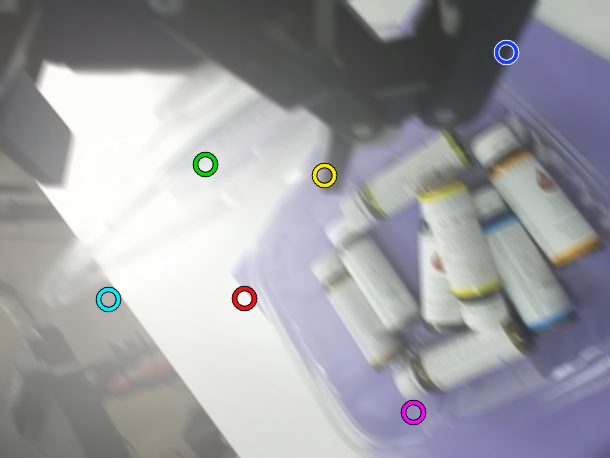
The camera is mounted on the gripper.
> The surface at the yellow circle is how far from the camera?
14.2 cm
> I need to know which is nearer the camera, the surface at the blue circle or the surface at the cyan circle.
the surface at the blue circle
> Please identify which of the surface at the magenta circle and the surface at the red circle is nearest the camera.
the surface at the magenta circle
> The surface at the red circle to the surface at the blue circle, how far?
31.0 cm
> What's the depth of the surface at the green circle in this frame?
38.9 cm
